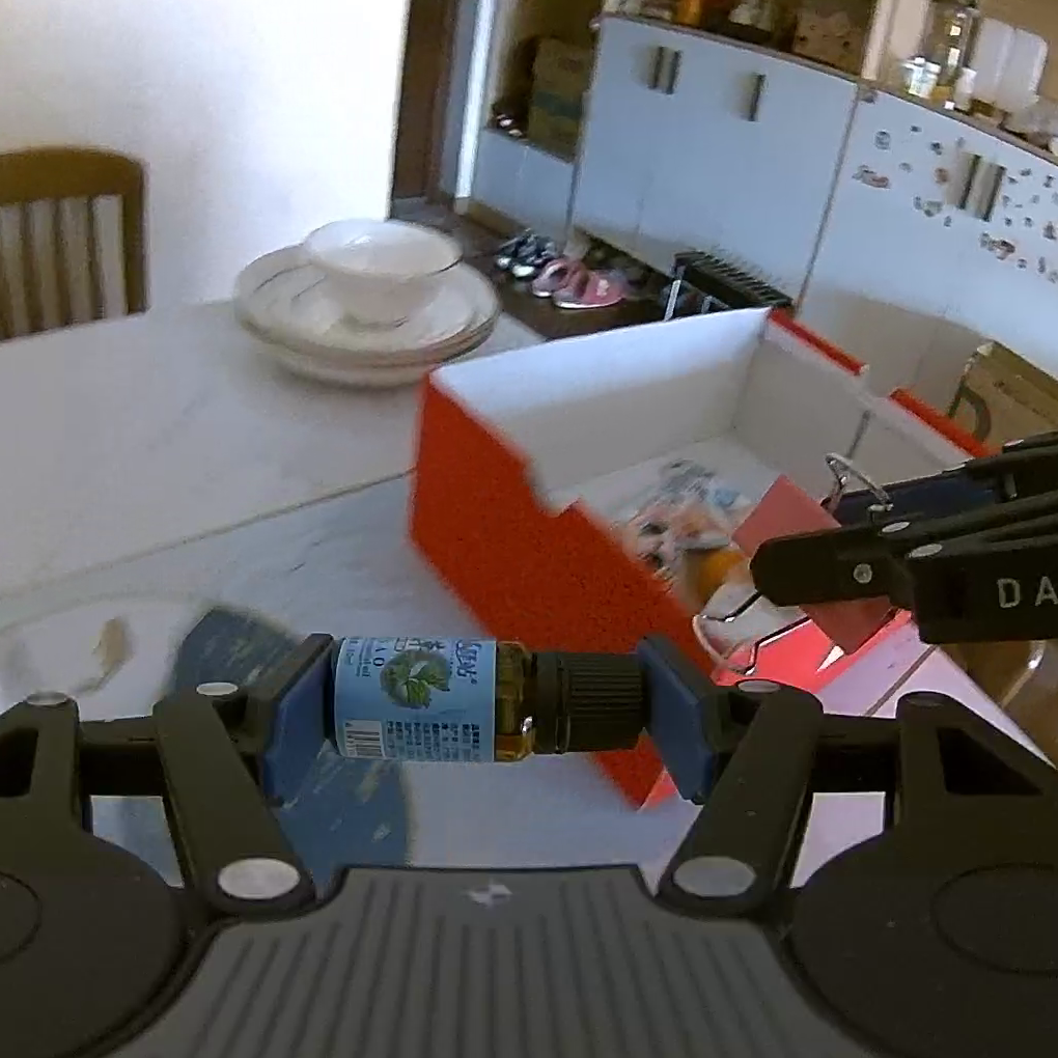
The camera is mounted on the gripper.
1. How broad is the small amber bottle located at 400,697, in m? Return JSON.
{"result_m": 0.02}
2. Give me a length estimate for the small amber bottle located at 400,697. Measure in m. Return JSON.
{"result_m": 0.05}
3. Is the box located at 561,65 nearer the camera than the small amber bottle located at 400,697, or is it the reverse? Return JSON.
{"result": "small amber bottle"}
